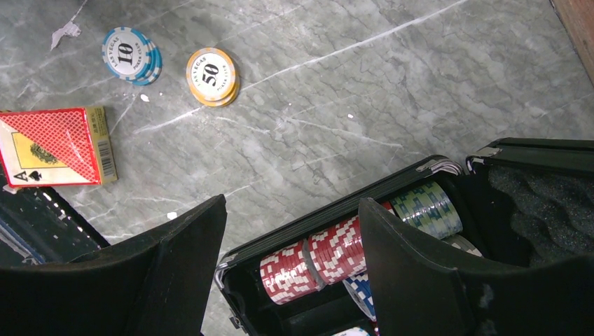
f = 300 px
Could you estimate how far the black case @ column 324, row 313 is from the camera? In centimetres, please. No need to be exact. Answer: 27 cm.
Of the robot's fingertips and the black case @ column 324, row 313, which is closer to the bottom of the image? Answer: The black case @ column 324, row 313.
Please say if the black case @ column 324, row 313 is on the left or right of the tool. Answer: Right.
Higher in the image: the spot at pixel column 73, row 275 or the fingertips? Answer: The fingertips.
